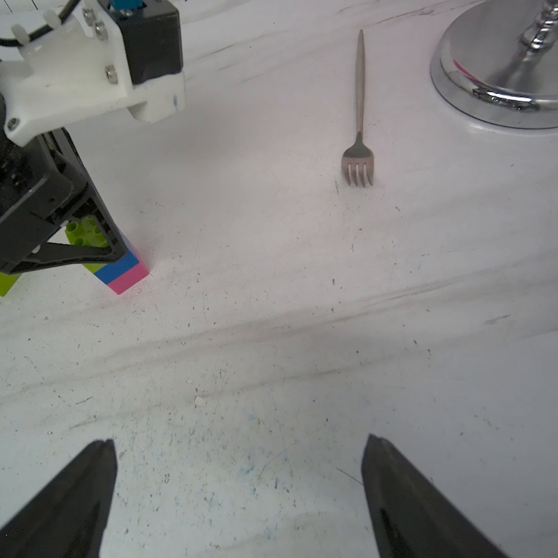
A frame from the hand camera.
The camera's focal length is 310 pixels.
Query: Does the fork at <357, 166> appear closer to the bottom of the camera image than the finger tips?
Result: No.
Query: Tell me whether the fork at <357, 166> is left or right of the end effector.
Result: Right.
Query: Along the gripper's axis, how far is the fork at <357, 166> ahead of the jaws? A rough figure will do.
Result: Approximately 23 centimeters.
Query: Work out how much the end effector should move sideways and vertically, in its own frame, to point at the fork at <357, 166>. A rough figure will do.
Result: 10 centimeters to the right, then 5 centimeters up.
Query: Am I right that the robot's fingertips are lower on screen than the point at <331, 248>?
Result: Yes.
